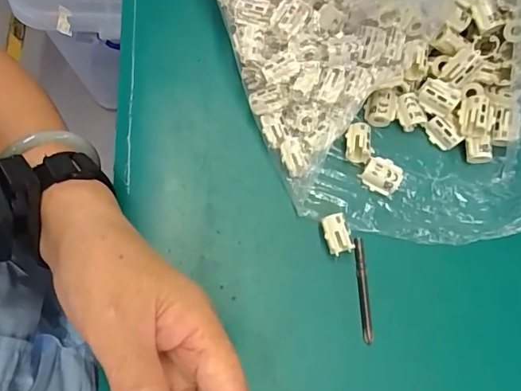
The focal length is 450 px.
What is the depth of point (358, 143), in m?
0.270
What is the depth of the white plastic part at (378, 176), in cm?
27.1
